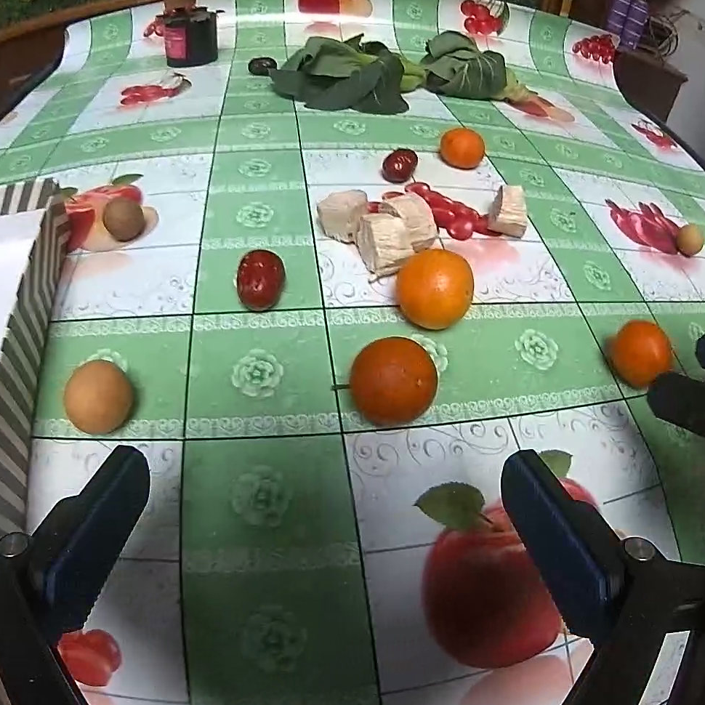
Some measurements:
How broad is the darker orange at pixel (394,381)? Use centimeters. 3.1 centimeters.
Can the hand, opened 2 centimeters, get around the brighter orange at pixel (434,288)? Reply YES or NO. NO.
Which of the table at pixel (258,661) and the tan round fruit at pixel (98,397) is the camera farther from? The tan round fruit.
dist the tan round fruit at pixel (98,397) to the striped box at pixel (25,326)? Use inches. 1.8 inches.
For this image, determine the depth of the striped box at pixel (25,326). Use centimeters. 14.8 centimeters.
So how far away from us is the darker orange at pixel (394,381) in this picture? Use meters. 0.146 meters.
